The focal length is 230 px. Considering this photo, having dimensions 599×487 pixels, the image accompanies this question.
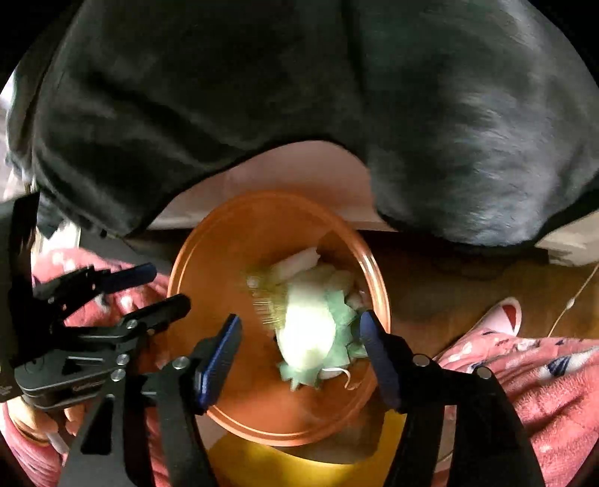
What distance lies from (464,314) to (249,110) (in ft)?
1.43

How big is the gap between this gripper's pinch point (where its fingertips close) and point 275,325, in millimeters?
188

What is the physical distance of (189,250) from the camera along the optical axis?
0.24 m

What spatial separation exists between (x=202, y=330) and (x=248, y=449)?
0.18 metres

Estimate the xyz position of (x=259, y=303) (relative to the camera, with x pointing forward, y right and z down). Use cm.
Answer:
(35.2, -6.7, 6.7)

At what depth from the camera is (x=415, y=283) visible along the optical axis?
378 millimetres

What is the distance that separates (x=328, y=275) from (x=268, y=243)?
9.7 centimetres

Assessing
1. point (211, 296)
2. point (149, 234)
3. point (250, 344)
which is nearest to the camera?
point (211, 296)

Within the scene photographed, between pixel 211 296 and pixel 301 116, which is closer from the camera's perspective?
pixel 301 116

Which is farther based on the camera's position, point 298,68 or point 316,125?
point 316,125

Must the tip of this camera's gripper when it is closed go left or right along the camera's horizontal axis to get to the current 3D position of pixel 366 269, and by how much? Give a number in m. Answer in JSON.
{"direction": "right", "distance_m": 0.045}

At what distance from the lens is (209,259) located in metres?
0.27

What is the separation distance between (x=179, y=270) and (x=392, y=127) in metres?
0.25

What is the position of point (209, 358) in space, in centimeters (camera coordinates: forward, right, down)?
(8.1, -3.7, 3.9)

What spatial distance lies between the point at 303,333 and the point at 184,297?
174mm

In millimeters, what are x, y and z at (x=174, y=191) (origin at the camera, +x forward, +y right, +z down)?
(178, -115, -61)

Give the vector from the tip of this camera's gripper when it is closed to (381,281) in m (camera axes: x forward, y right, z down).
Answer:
(0.025, 0.054, -0.022)

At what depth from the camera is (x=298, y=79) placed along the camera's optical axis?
0.248 ft

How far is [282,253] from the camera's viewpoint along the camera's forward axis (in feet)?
1.16

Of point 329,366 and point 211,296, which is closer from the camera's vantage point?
point 329,366

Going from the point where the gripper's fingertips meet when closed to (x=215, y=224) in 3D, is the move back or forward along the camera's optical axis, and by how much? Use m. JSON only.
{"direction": "forward", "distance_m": 0.105}

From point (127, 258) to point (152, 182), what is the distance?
0.40m

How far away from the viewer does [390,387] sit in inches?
2.93

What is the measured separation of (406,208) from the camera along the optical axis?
79mm

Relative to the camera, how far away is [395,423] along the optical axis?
11.34 inches

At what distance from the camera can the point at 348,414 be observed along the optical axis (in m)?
0.14

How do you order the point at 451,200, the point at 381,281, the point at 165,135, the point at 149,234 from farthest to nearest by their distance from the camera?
the point at 149,234 → the point at 381,281 → the point at 165,135 → the point at 451,200
